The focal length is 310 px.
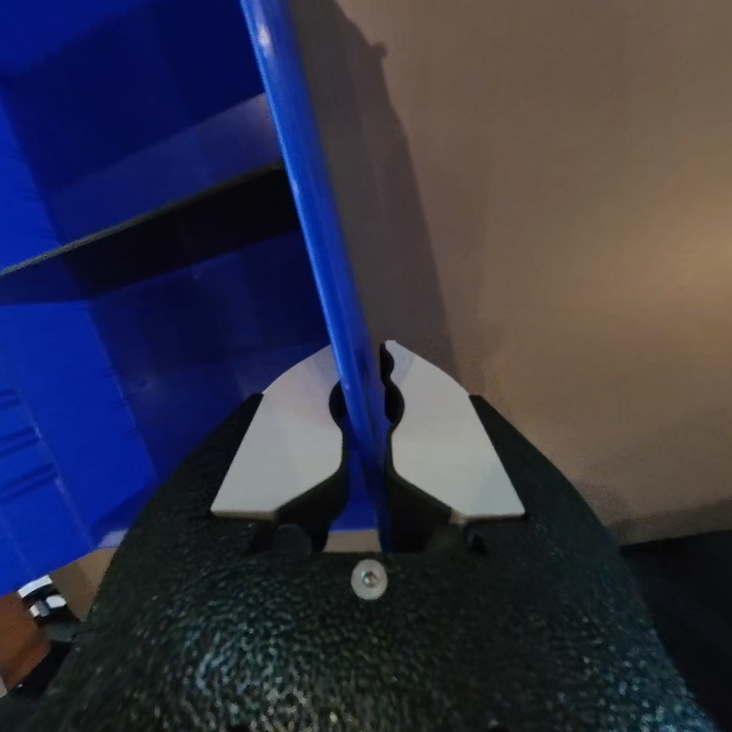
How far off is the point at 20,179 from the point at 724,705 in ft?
1.40

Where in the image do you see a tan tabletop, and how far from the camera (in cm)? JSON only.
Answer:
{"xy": [554, 237], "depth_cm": 15.0}

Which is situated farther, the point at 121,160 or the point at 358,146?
the point at 121,160

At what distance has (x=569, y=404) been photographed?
0.551ft

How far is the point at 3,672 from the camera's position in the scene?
0.25 meters

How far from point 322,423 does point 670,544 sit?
0.22 meters

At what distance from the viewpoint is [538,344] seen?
0.16m

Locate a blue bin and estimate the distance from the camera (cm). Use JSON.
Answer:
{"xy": [301, 198], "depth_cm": 6.9}

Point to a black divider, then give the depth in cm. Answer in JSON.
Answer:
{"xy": [158, 233], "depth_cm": 12.3}

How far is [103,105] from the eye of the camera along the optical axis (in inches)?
6.86

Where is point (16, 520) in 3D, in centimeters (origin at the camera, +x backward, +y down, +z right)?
(-15.7, 7.9, -17.8)

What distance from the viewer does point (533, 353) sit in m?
0.17

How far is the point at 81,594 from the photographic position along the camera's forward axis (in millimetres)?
289

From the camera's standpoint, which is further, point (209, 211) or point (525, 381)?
point (525, 381)

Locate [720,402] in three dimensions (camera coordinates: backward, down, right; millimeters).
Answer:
(-154, 18, 177)

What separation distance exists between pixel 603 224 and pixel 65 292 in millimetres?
288

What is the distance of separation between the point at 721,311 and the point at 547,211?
9.4 centimetres

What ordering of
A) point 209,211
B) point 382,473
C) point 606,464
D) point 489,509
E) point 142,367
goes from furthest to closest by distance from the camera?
point 142,367, point 606,464, point 209,211, point 382,473, point 489,509

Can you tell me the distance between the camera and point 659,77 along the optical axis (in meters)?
0.13

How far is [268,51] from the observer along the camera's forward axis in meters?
0.06
